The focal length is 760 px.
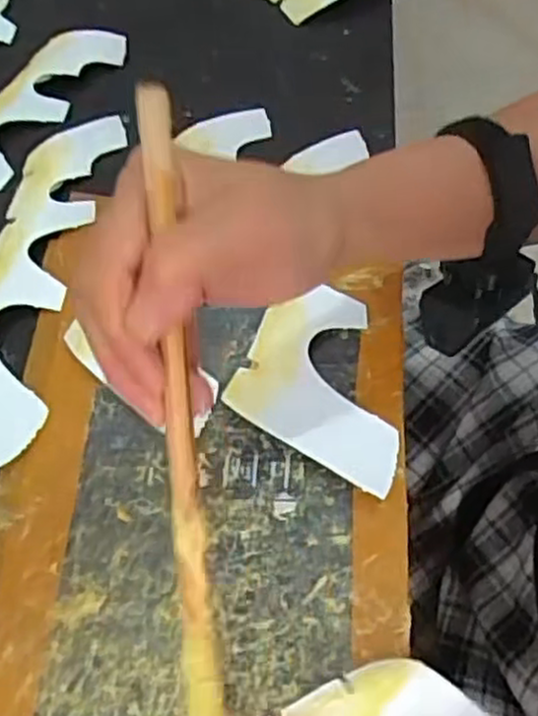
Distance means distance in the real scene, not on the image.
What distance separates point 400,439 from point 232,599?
113mm

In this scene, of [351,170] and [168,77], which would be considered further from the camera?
[168,77]

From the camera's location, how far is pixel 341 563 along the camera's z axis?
1.201ft

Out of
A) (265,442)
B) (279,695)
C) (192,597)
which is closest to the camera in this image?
(192,597)

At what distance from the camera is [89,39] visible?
52.6 cm

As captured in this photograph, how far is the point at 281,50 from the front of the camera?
1.707 feet

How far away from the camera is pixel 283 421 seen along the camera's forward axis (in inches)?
15.38

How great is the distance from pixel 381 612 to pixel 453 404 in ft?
0.652

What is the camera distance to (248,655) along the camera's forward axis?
35.2 cm

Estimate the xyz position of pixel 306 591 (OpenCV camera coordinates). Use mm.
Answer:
(19, 110, 362)

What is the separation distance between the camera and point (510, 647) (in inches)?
17.29

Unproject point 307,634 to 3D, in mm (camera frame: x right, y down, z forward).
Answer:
(19, 128, 353)

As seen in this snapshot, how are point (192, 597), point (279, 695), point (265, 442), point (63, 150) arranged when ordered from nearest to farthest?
1. point (192, 597)
2. point (279, 695)
3. point (265, 442)
4. point (63, 150)

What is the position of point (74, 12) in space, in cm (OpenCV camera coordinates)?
(-13.9, -25.0, 55.8)

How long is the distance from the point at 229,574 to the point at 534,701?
0.199 m

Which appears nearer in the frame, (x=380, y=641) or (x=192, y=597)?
(x=192, y=597)

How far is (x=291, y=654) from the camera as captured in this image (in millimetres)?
350

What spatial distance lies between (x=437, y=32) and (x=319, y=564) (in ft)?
4.830

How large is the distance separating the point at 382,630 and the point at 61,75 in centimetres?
40.8

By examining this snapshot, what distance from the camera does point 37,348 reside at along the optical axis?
17.35 inches

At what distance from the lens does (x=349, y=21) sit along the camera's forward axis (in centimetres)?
51.9

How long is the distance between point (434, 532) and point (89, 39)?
1.342 feet

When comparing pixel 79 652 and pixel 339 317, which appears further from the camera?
pixel 339 317
